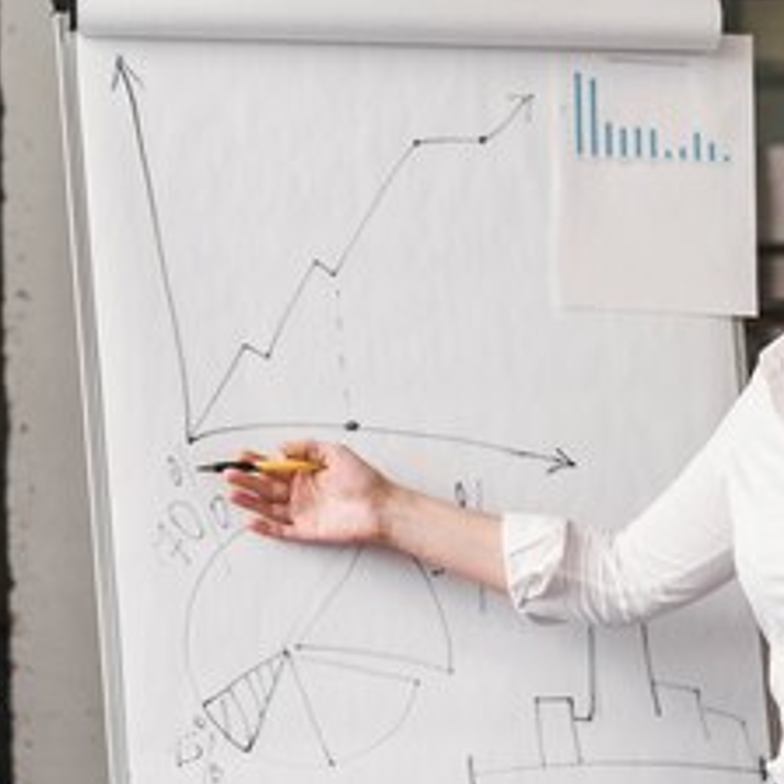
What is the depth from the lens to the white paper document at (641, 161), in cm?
228.7
